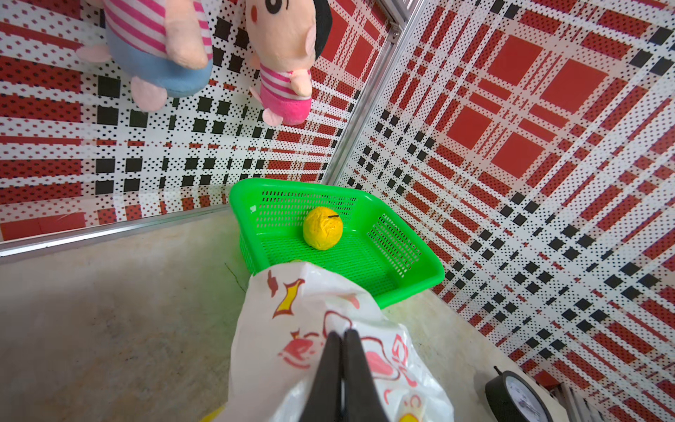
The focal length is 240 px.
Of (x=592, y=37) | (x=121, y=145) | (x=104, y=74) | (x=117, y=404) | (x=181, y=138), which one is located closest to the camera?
(x=117, y=404)

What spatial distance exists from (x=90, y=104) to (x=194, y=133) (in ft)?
0.40

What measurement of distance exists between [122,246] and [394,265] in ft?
1.57

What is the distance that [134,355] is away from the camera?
0.23 metres

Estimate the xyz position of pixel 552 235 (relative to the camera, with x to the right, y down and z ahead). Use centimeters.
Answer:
(44.9, 5.3, 50.0)

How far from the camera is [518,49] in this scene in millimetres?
481

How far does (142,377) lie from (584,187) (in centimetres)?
73.3

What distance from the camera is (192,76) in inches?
8.45

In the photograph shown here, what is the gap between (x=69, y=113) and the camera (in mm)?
259

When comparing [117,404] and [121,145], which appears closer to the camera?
[117,404]

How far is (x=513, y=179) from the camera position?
0.52 m

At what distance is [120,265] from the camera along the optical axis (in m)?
0.29

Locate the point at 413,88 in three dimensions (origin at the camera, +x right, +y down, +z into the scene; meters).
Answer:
(0.184, -0.281, 0.595)

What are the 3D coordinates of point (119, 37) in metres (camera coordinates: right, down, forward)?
(-0.180, -0.130, 0.192)

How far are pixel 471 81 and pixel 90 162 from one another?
0.69 metres

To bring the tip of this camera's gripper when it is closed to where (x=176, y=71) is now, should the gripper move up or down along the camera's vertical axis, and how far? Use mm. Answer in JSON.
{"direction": "up", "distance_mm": 162}

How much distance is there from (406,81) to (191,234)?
0.57 m

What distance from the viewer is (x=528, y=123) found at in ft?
1.61

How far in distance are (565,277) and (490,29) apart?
1.698 feet

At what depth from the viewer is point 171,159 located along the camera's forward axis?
0.38 m

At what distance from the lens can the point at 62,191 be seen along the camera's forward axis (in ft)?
0.98

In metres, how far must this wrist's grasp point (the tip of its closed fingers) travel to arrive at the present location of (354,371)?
0.03

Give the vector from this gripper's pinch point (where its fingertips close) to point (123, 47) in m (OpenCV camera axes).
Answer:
(-0.179, -0.175, 0.100)

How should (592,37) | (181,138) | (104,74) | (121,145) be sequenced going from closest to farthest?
1. (104,74)
2. (121,145)
3. (181,138)
4. (592,37)

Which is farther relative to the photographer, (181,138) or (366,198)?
(366,198)

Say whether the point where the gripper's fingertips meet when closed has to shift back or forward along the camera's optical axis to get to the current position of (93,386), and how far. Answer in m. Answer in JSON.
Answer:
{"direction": "forward", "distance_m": 0.112}

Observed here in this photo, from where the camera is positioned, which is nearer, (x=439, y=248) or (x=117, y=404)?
(x=117, y=404)
